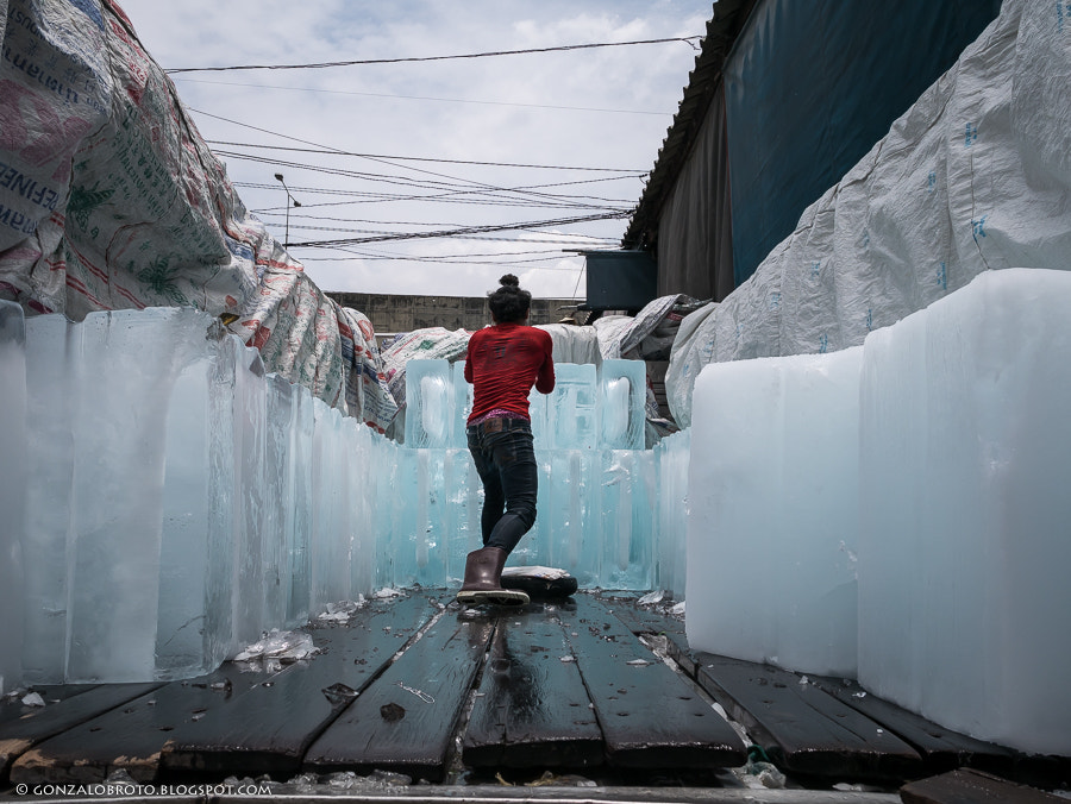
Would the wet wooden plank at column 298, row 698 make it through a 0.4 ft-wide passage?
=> no
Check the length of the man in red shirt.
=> 5.3 ft
